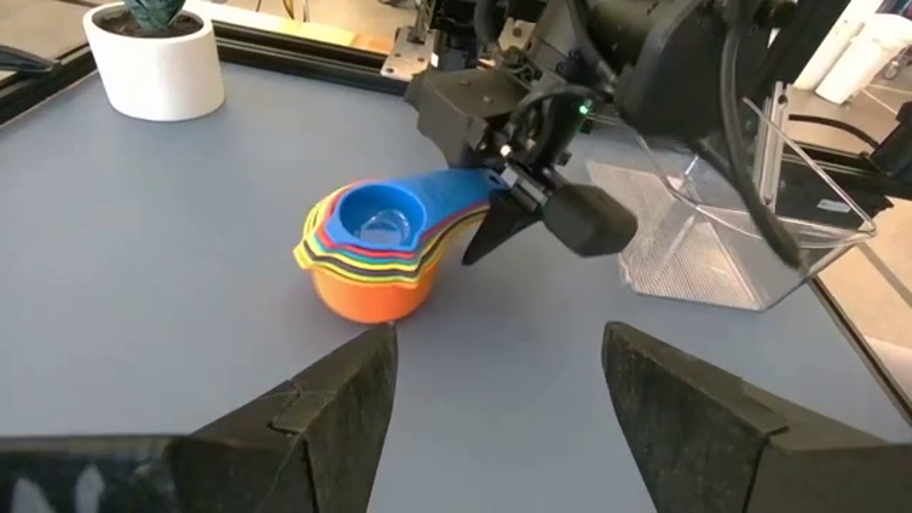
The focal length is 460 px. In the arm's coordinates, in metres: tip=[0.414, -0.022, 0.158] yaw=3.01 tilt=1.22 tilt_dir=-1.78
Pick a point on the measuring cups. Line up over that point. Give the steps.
Measuring cups: at (374, 254)
Where the gripper would land: below the picture
Offset right in the picture ~ -0.042 m
Offset up in the picture ~ 0.131 m
Picture right, in the arm's axes = (cos(yaw), sin(yaw)) = (cos(3.01), sin(3.01)) = (-0.991, 0.131)
Picture up, in the arm's axes = (-sin(yaw), cos(yaw)) = (-0.131, -0.991)
Move = offset right * picture right + offset up * picture up = -0.042 * (-0.991, 0.131) + 0.131 * (-0.131, -0.991) = (0.024, -0.135) m
Target = tip + move = (0.414, -0.022) + (0.024, -0.135) = (0.438, -0.157) m
Length of the move = sqrt(0.024**2 + (-0.135)**2) = 0.137 m
Lined up before the move (within 0.02 m)? 0.137 >= 0.02, so no
